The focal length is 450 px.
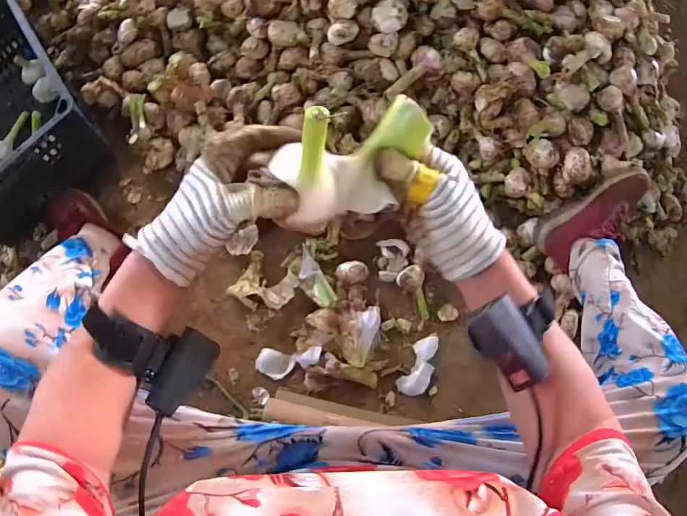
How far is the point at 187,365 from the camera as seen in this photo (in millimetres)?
309

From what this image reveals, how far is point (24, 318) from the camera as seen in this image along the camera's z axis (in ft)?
1.214

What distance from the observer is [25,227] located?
0.657m

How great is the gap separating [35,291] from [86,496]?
305mm

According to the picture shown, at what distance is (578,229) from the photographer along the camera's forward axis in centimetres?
64.4

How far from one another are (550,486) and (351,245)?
52.8 centimetres

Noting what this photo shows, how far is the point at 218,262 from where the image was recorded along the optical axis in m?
0.722

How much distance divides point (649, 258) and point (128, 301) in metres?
0.909

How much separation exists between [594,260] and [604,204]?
102 mm

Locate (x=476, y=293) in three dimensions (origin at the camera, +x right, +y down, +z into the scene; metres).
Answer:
(0.107, 0.028, 0.347)

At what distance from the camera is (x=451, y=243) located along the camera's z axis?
0.328m

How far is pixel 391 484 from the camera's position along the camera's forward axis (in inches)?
10.07

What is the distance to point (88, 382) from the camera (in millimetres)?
260

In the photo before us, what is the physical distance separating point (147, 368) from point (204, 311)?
41.3cm

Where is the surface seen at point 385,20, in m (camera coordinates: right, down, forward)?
(0.078, -0.382, 0.646)

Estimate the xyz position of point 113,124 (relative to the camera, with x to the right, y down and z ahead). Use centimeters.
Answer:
(-43.4, -25.4, 73.7)

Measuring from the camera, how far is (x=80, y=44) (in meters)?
0.721
